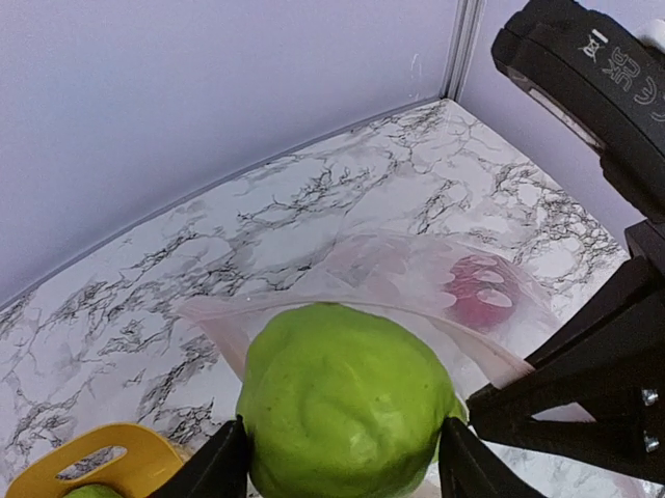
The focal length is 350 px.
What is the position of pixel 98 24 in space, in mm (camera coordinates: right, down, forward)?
(-255, -245, 254)

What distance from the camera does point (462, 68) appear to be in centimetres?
58.7

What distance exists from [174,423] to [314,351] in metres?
0.313

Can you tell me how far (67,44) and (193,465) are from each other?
1.357 ft

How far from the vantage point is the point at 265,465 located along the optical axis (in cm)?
7.8

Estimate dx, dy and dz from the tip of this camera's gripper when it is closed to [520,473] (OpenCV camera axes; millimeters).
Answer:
(182, 167, 181)

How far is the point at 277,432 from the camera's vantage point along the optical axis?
0.077m

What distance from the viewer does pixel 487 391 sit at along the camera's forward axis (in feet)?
0.349

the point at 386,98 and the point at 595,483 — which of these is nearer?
the point at 595,483

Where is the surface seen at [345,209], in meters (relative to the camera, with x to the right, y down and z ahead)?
(0.009, -0.062, 0.459)

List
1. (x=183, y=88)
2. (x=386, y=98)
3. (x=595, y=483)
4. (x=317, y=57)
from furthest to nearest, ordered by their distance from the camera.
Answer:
(x=386, y=98)
(x=317, y=57)
(x=183, y=88)
(x=595, y=483)

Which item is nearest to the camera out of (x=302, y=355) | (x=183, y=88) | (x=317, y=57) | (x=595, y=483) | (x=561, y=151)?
(x=302, y=355)

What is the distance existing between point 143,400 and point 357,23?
56.4cm

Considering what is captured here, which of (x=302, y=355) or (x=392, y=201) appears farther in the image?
(x=392, y=201)

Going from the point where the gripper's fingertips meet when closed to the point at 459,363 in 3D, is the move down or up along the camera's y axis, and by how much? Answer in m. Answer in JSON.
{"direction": "down", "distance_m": 0.061}

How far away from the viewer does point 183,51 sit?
0.339m

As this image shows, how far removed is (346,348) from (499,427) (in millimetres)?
67

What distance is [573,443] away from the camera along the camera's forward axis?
0.285 ft

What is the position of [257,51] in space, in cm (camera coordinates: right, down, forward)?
(-10.6, -26.5, 39.4)

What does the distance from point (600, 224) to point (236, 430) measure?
590mm

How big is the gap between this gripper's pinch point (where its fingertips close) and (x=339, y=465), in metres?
0.021

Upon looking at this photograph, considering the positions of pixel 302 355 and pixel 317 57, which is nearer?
pixel 302 355

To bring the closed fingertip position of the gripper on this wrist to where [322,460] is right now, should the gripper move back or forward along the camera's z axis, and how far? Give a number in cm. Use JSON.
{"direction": "back", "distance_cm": 2.0}

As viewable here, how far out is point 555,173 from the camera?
52.0 cm

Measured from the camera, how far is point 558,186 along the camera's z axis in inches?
19.65

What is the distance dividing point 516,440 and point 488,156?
20.56 inches

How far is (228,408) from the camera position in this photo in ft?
1.041
